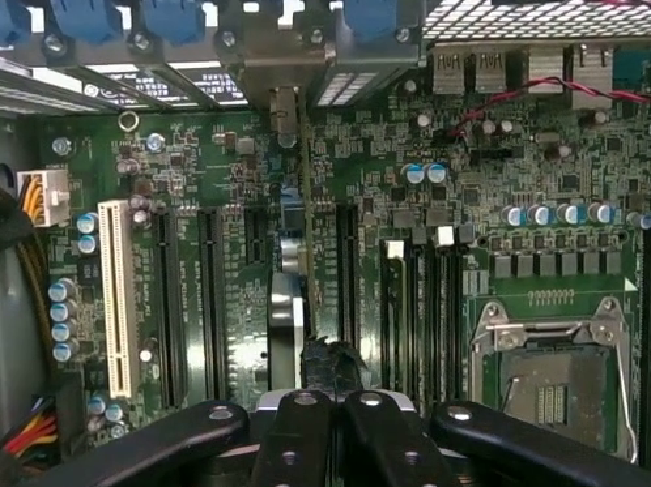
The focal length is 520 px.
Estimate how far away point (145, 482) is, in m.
0.084
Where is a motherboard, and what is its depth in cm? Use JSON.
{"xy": [469, 255], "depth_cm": 23.6}
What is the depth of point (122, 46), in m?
0.120
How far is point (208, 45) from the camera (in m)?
0.120
